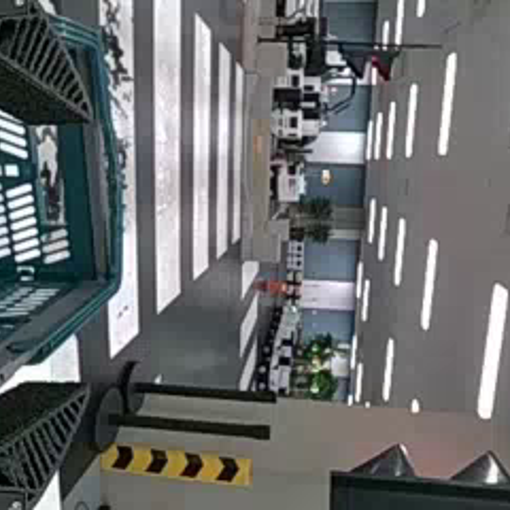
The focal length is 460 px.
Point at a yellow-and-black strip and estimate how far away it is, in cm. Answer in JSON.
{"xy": [207, 468], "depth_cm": 235.8}
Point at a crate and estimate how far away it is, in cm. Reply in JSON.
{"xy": [1, 249], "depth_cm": 39.3}
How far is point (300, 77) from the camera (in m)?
8.58
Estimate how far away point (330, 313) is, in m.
13.77
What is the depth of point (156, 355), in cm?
321.7
